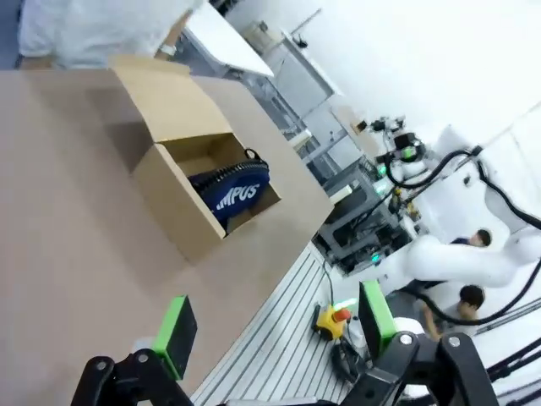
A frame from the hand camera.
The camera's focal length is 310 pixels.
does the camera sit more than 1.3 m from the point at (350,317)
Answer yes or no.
No.
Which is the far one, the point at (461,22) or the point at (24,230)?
The point at (461,22).
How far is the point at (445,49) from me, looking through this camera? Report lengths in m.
Approx. 3.21 m.
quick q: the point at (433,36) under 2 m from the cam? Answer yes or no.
No.
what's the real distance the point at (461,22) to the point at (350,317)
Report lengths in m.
Approx. 4.18 m.
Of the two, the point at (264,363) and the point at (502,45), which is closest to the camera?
The point at (264,363).
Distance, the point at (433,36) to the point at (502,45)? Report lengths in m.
Approx. 1.03 m.
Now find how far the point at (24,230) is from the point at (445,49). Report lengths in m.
Approx. 4.45 m.
